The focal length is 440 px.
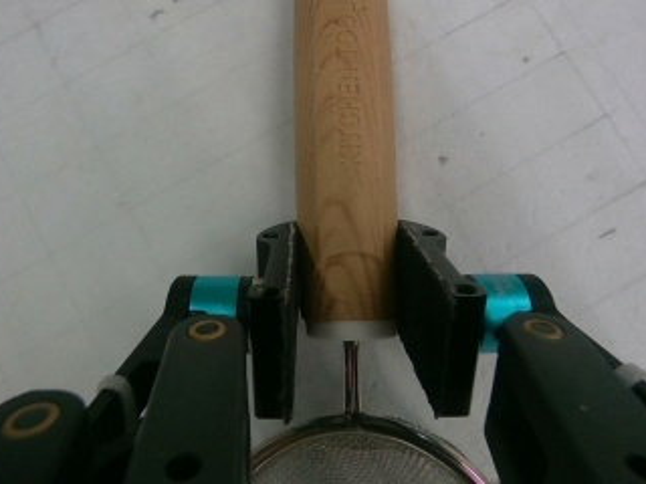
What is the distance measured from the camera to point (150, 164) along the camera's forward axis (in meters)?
0.112

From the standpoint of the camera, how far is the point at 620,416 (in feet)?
0.170

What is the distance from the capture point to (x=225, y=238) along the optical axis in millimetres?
110

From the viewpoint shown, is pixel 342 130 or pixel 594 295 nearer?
pixel 342 130

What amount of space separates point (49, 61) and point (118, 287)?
0.064 meters

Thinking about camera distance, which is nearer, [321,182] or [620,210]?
[321,182]

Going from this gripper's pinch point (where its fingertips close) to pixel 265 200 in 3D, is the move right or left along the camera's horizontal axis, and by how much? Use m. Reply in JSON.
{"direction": "left", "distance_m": 0.018}

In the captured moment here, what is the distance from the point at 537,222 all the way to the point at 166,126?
98 mm

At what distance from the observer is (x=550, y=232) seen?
0.367ft

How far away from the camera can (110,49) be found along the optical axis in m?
0.114

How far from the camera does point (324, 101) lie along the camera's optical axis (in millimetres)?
85

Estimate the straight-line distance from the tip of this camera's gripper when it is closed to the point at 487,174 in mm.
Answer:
45

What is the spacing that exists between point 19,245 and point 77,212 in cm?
1.7

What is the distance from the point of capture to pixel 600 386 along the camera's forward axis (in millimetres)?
57

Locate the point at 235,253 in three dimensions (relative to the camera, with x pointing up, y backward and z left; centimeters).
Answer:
(-0.3, -11.0, 2.2)

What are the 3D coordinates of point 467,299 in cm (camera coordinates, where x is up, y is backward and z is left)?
(-0.8, -6.5, -2.1)

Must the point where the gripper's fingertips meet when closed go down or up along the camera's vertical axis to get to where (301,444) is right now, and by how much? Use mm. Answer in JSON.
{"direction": "down", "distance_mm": 33}

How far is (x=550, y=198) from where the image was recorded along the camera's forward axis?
11.3 centimetres

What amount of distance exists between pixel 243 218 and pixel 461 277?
60 mm

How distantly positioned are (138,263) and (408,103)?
0.080 metres

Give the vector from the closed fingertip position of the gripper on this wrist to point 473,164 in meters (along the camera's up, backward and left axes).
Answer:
(0.026, 0.000, -0.035)

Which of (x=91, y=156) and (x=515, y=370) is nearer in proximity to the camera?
(x=515, y=370)

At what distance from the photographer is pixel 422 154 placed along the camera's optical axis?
0.113 m

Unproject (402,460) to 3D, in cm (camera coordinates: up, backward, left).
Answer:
(-4.2, -8.4, -1.5)

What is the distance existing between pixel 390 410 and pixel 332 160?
63mm
